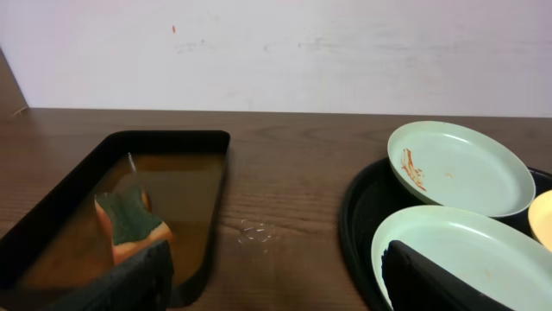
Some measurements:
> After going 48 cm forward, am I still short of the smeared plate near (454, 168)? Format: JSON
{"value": false}
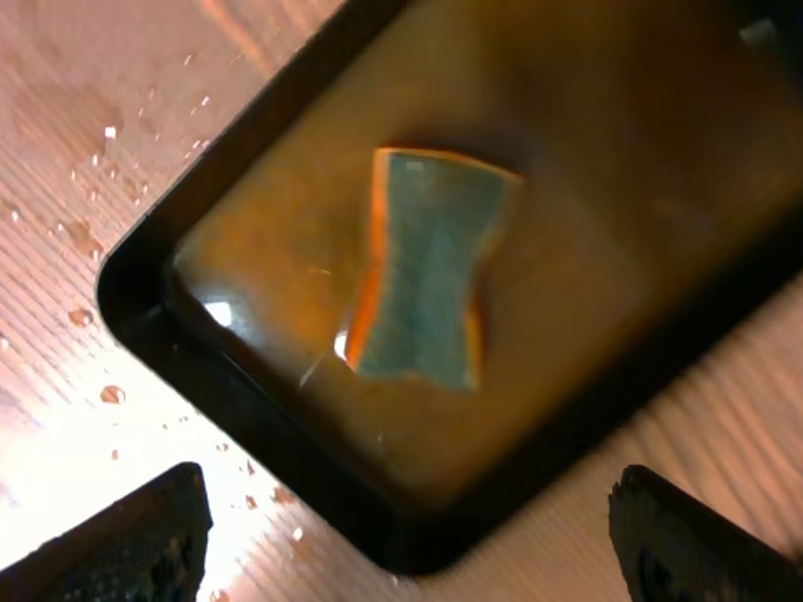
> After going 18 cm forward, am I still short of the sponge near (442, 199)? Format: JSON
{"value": false}
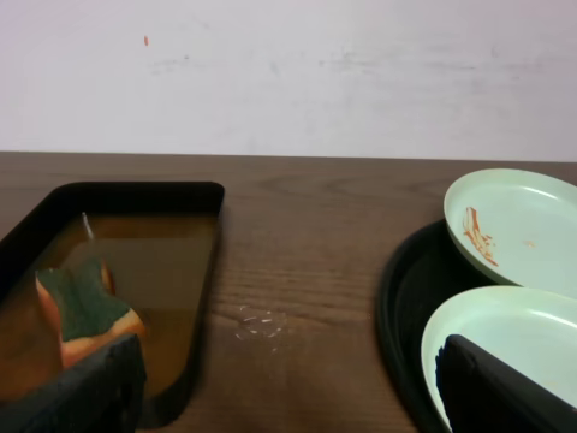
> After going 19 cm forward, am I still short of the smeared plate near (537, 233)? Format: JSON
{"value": true}
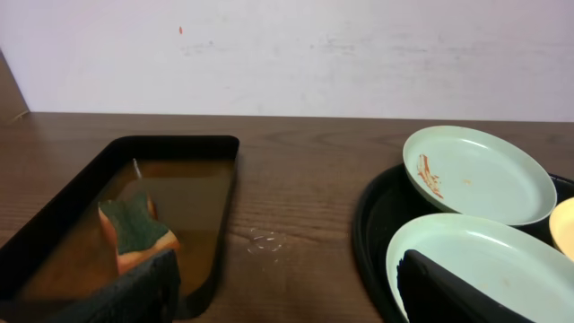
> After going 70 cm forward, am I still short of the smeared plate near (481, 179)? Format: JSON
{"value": false}
